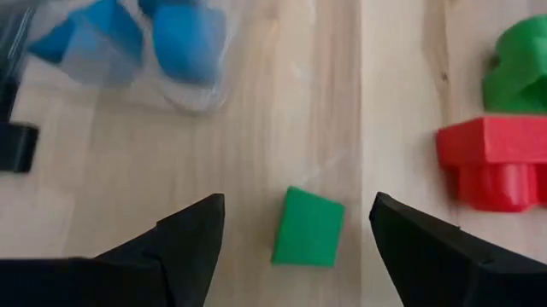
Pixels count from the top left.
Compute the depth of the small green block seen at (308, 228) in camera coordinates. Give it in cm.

11.9 centimetres

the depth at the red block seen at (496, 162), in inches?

4.1 inches

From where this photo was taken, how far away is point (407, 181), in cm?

13.3 centimetres

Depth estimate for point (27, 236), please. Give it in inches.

5.1 inches

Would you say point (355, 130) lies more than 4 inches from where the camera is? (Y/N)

Y

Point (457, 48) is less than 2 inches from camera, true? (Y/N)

N

